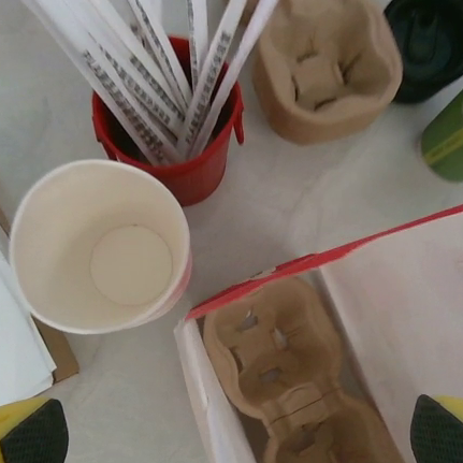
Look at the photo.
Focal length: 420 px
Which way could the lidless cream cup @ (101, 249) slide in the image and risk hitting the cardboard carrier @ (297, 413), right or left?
right

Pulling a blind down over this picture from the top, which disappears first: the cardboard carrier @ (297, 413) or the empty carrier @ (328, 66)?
the empty carrier

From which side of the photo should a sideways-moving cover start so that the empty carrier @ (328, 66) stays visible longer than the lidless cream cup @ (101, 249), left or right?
left

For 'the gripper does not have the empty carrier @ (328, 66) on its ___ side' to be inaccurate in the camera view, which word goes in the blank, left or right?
right

